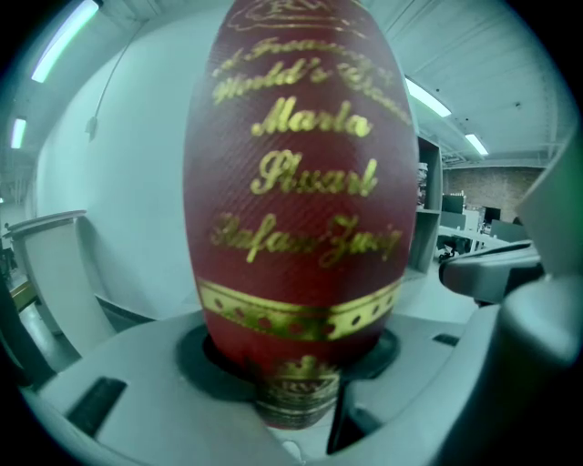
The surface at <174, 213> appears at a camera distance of 43.6 cm.
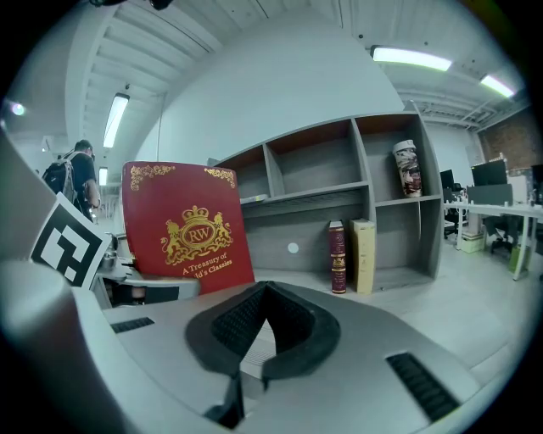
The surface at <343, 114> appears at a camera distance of 42.7 cm.
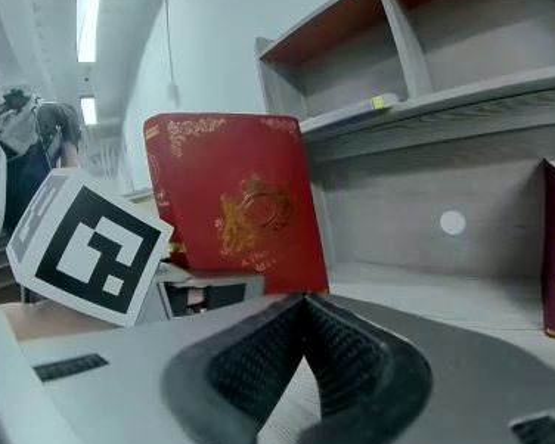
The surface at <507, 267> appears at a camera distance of 29.6 cm.
